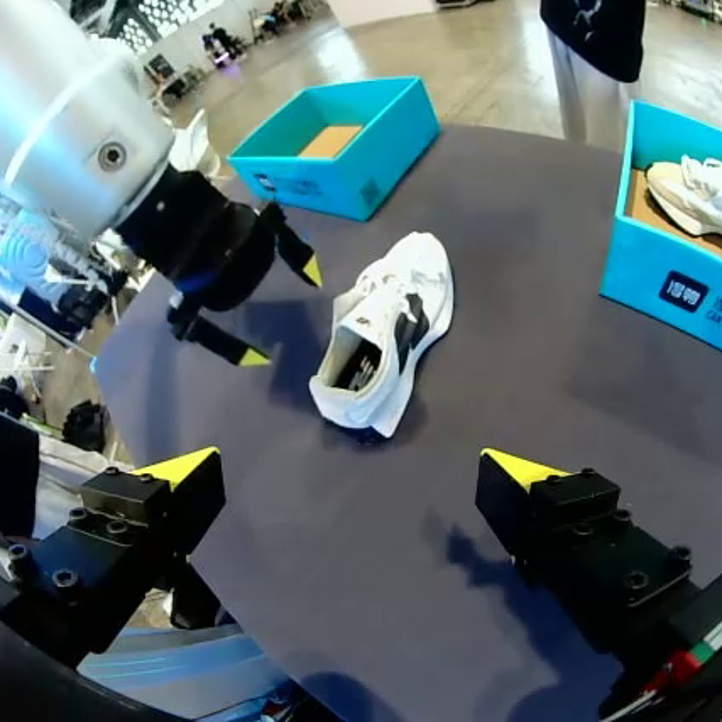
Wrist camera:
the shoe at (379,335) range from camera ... 38.0 cm
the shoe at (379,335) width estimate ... 12.9 cm
